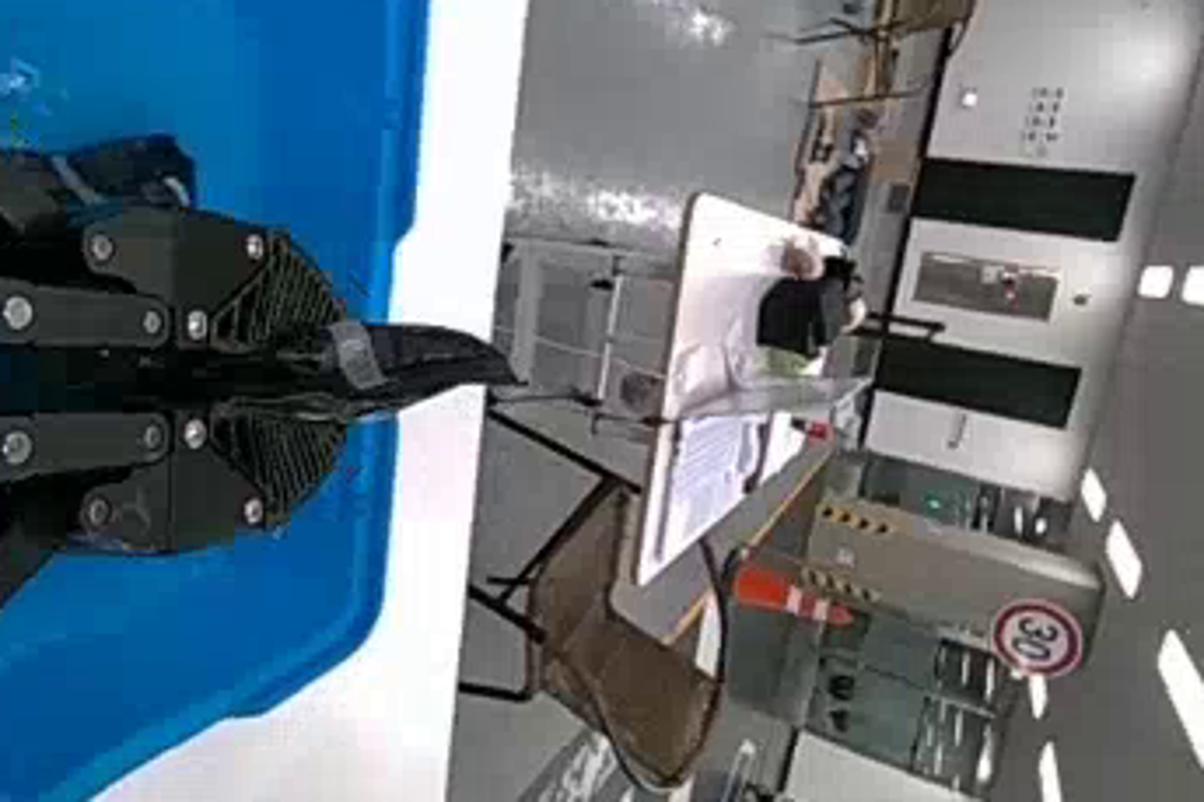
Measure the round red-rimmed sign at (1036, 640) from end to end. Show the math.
Physical size ≈ 44.0 cm
Edges: (1026, 673), (1049, 604)
Apparent size = √((1049 - 1026)² + (673 - 604)²) = 73 px
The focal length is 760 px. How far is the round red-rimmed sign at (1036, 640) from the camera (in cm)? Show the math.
Distance = focal length · physical size / apparent size = 760 · 44.0 / 73 = 458.1 cm
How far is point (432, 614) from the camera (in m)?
0.57
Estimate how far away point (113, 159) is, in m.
0.24
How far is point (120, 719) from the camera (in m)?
0.28
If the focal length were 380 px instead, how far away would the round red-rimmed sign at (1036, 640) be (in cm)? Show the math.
Distance = focal length · physical size / apparent size = 380 · 44.0 / 73 = 229.0 cm
